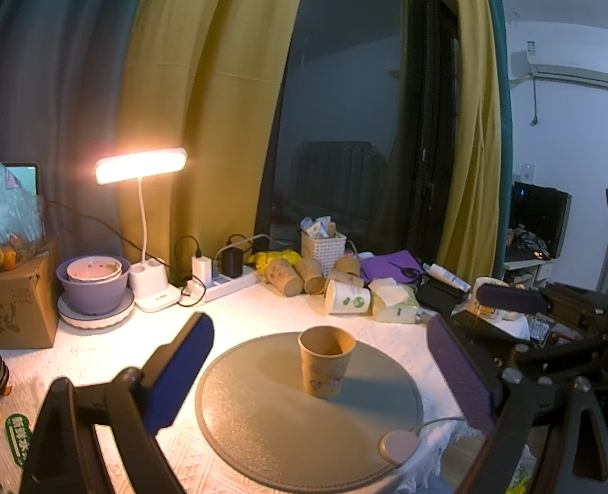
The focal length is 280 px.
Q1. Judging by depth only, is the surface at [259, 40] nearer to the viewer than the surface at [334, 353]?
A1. no

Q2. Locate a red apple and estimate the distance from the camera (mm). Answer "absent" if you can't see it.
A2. absent

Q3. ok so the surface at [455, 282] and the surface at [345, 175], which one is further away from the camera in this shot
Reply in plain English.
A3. The more distant is the surface at [345, 175].

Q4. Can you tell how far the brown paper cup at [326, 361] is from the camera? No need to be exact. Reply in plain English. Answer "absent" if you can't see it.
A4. 315 mm or so.

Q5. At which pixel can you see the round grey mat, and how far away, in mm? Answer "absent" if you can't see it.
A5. [274, 425], 290 mm

